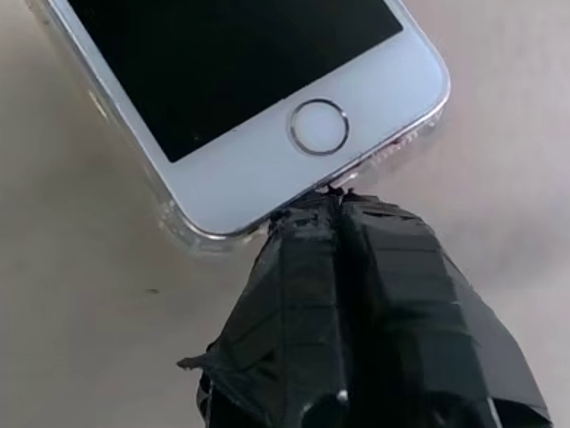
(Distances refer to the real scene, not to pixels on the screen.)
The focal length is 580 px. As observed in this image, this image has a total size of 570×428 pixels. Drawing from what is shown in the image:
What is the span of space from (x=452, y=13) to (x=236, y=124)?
58 millimetres

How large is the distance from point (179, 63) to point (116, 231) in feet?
0.102

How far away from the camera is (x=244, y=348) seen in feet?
0.208

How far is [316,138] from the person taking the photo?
10.2 cm

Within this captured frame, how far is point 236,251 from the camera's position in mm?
103

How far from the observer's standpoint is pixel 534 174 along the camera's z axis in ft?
0.395

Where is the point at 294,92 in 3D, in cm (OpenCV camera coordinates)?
(0.2, -2.2, 10.2)

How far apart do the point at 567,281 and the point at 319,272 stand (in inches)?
2.84

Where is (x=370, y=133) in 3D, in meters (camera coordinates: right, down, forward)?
(0.015, -0.015, 0.104)

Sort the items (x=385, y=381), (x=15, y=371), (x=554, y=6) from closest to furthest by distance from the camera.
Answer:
(x=385, y=381) < (x=15, y=371) < (x=554, y=6)

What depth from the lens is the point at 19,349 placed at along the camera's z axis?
0.094 m

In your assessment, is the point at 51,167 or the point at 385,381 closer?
the point at 385,381

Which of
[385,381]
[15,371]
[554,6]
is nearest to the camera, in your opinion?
[385,381]

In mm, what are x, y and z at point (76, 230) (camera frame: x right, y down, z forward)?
(-36, 3, 99)

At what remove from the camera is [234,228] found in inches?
3.78

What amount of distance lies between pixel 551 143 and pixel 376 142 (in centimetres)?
4.5

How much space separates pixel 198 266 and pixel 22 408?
35mm

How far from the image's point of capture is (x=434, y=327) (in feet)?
0.204

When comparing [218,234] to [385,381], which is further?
[218,234]

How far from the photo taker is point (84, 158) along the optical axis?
10.2 cm

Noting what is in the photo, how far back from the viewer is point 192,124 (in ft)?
0.318

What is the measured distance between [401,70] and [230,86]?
3.2 centimetres

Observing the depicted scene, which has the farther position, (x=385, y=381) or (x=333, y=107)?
(x=333, y=107)
